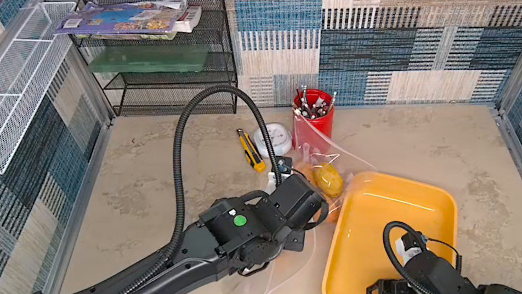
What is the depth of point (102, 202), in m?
1.041
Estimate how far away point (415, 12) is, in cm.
104.5
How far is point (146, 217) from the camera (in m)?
1.011
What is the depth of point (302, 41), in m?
1.103
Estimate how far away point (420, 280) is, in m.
0.600
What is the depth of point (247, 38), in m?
1.085
